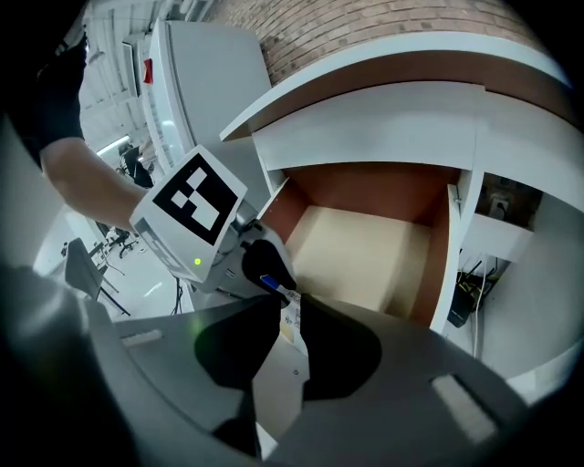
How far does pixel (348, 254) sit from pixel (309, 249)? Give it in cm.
8.2 centimeters.
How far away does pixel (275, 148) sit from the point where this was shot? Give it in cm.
21.7 centimeters.
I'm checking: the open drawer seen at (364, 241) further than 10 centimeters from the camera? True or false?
True.
